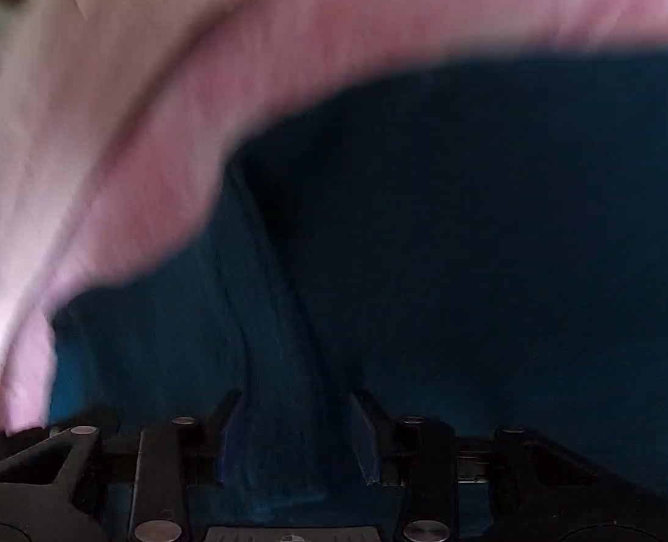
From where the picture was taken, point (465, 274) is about 15 cm away.
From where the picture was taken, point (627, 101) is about 13 cm away.
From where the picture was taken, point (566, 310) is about 13 cm away.
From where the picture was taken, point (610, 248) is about 12 cm away.
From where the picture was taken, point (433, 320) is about 16 cm away.
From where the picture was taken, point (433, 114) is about 17 cm away.
